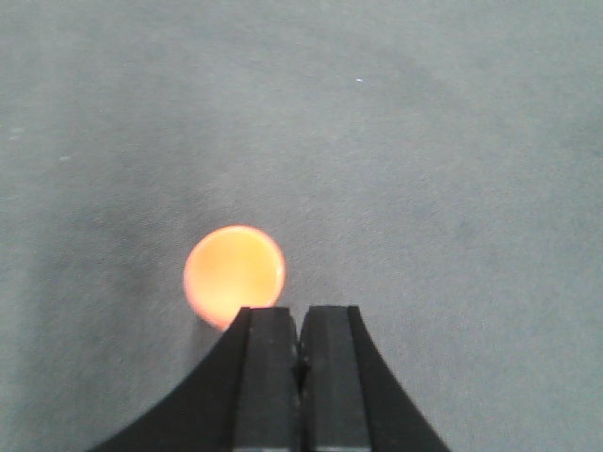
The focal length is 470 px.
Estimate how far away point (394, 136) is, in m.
0.32
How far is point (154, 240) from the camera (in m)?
0.29
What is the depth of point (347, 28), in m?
0.35
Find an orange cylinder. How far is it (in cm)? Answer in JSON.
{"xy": [234, 273], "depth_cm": 21.6}
